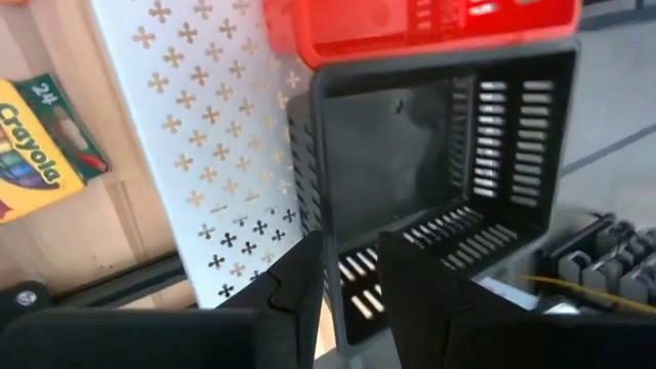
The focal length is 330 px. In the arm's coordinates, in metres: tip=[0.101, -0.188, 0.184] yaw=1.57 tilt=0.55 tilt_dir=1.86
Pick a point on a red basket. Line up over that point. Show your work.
Red basket: pixel (346, 30)
Spot straight below the gripper: (304, 213)
Gap right in the picture ≈ 0.038 m
Gap up in the picture ≈ 0.083 m
Picture right, in the arm's axes = (cos(yaw), sin(yaw)) = (cos(1.57), sin(1.57)) = (0.001, 1.000)
Picture up, in the arm's axes = (-sin(yaw), cos(yaw)) = (-1.000, 0.001)
Move = gap right × picture right + gap up × picture up = 0.038 × (0.001, 1.000) + 0.083 × (-1.000, 0.001) = (-0.083, 0.038) m
New position = tip + move = (0.101, -0.188) + (-0.083, 0.038) = (0.018, -0.150) m
Length of the move = √((-0.083)² + 0.038²) = 0.091 m
Lined up before the move (within 0.02 m)? 0.091 ≥ 0.02, so no
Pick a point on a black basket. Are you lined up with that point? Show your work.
Black basket: pixel (426, 139)
Spot straight below the gripper: (304, 213)
Gap right in the picture ≈ 0.099 m
Gap up in the picture ≈ 0.026 m
Picture right, in the arm's axes = (cos(yaw), sin(yaw)) = (cos(1.57), sin(1.57)) = (0.001, 1.000)
Picture up, in the arm's axes = (-sin(yaw), cos(yaw)) = (-1.000, 0.001)
Move = gap right × picture right + gap up × picture up = 0.099 × (0.001, 1.000) + 0.026 × (-1.000, 0.001) = (-0.026, 0.099) m
New position = tip + move = (0.101, -0.188) + (-0.026, 0.099) = (0.075, -0.089) m
Length of the move = √((-0.026)² + 0.099²) = 0.102 m
Lined up (within 0.02 m)? 0.102 ≥ 0.02, so no
